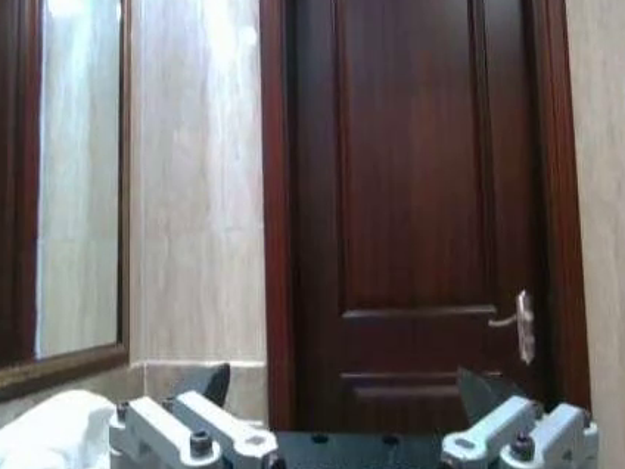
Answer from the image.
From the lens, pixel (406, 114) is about 1.4 m away.
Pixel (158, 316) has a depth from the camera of 1.4 m.
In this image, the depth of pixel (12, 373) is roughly 0.9 m.
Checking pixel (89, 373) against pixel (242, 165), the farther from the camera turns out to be pixel (242, 165).
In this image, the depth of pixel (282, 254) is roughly 1.3 m.
